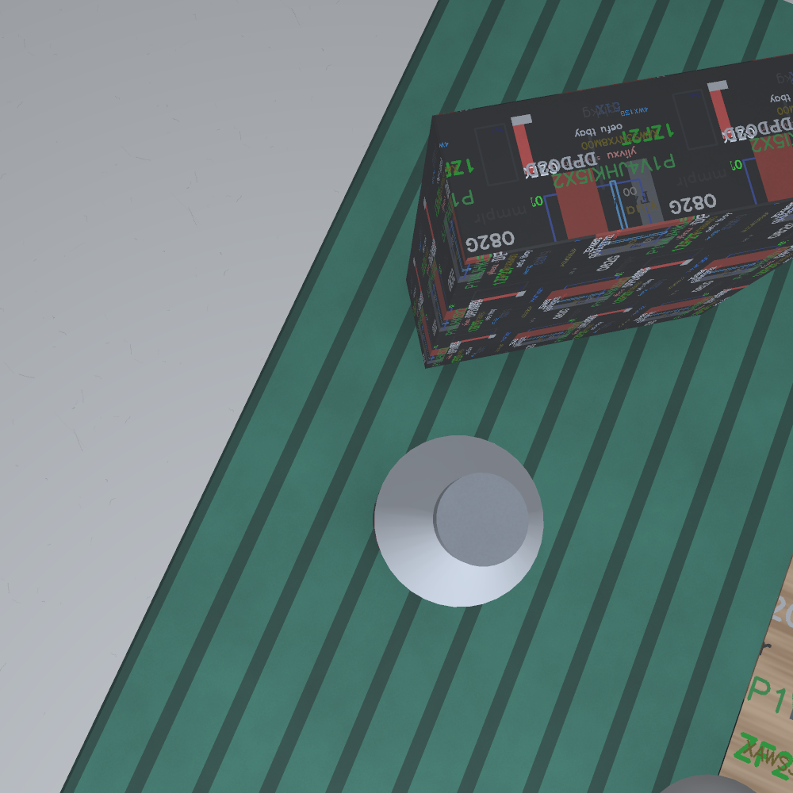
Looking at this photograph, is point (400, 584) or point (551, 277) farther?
point (400, 584)

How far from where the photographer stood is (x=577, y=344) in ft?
1.518

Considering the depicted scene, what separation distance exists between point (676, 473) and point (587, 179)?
0.240 m

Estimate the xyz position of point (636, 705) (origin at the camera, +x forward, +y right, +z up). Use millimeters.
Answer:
(429, 137, -177)

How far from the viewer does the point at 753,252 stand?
341 mm

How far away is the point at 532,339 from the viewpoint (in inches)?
17.06

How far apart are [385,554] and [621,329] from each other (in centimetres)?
24.2

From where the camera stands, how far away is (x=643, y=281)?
35.2cm

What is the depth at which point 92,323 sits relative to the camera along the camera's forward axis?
108.1 cm

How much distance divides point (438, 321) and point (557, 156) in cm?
10.8

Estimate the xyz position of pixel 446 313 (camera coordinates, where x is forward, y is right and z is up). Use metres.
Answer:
(0.335, 0.022, 0.037)

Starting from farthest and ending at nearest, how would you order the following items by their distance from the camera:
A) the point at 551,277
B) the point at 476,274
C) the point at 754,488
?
the point at 754,488 > the point at 551,277 > the point at 476,274

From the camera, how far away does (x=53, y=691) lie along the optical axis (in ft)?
3.271

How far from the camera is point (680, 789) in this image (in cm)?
41.2

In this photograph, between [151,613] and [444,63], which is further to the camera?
[444,63]

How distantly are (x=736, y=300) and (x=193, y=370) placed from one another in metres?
0.788

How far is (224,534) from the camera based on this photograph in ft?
1.429
